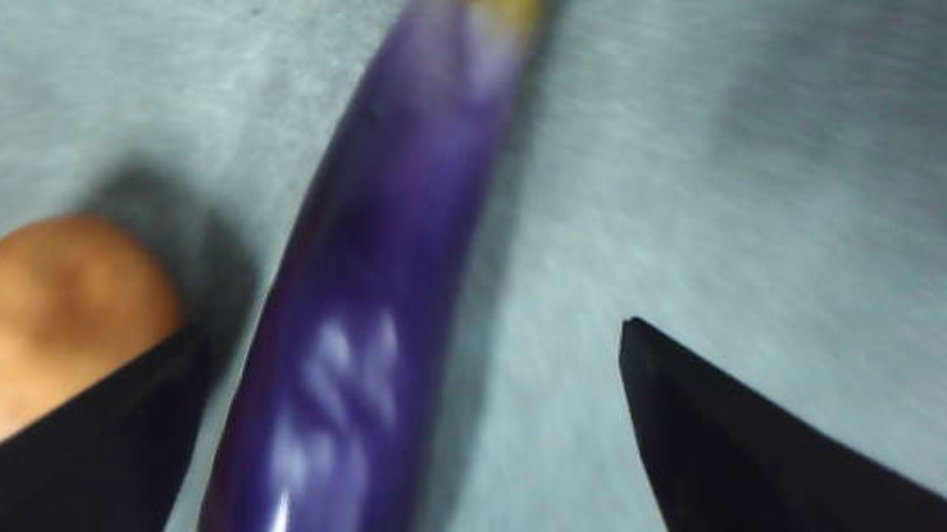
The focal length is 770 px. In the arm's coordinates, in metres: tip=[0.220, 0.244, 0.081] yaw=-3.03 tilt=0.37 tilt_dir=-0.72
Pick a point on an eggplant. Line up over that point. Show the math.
Eggplant: pixel (393, 268)
Spot straight below the gripper: (452, 302)
Gap right in the picture: about -0.010 m
Gap up in the picture: about 0.007 m
Picture right, in the arm's axes = (cos(yaw), sin(yaw)) = (cos(-3.03), sin(-3.03)) = (-0.994, -0.111)
Picture up, in the arm's axes = (-sin(yaw), cos(yaw)) = (0.111, -0.994)
Move = gap right * picture right + gap up * picture up = -0.010 * (-0.994, -0.111) + 0.007 * (0.111, -0.994) = (0.011, -0.006) m
Goal = tip + move = (0.220, 0.244) + (0.011, -0.006) = (0.231, 0.238) m
Distance to move = sqrt(0.011^2 + (-0.006)^2) = 0.013 m
Lined up before moving (within 0.02 m)? 0.013 < 0.02, so yes
